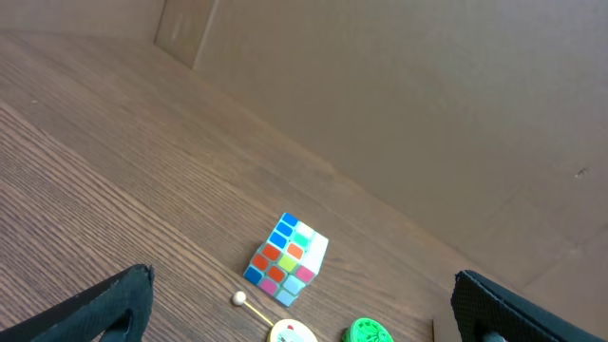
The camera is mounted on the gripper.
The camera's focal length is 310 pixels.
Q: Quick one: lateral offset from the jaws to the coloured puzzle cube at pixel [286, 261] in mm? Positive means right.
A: -17
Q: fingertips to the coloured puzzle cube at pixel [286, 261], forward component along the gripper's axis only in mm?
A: 147
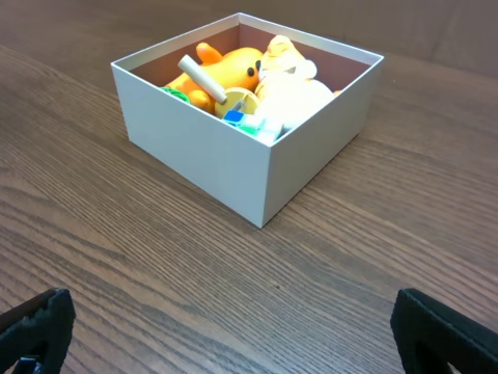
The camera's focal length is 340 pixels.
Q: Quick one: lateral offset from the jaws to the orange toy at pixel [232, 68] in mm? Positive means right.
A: 3
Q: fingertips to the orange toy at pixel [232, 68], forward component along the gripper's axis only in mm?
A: 326
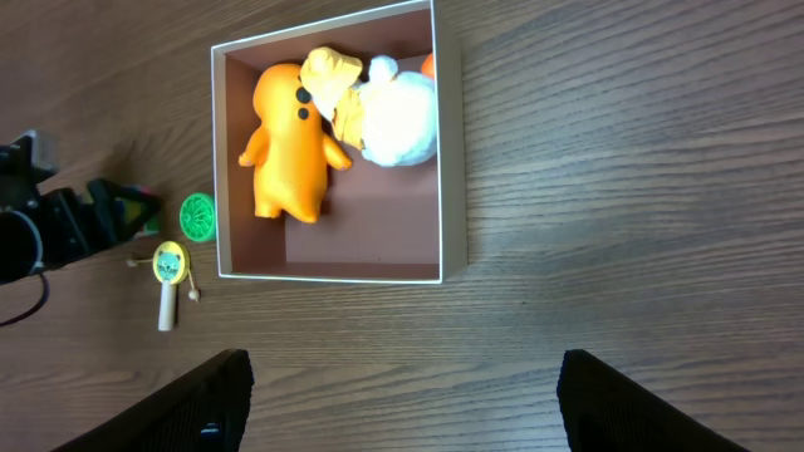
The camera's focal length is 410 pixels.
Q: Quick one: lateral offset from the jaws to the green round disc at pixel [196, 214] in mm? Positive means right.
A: -218
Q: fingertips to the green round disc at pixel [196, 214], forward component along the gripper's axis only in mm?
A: 326
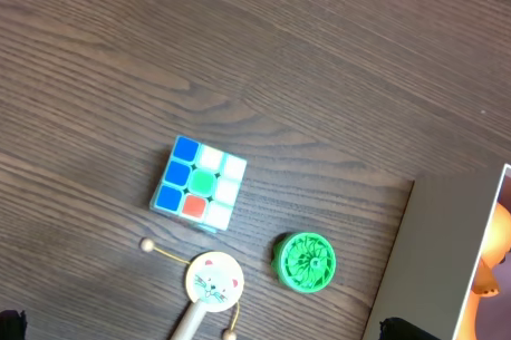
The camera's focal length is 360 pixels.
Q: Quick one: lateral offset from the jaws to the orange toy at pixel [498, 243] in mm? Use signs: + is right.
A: 246
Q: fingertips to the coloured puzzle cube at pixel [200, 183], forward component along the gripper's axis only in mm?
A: 171
